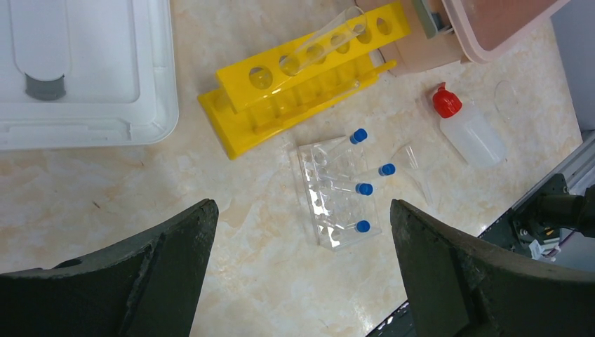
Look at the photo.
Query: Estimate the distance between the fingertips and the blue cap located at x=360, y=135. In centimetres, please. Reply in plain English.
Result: The distance separating the blue cap located at x=360, y=135 from the fingertips is 18.9 centimetres.
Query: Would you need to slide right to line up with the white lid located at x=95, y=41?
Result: No
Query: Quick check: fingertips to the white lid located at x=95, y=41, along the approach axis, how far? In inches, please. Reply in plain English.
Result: Only counting the approach direction, the white lid located at x=95, y=41 is forward of the fingertip plane by 7.8 inches.
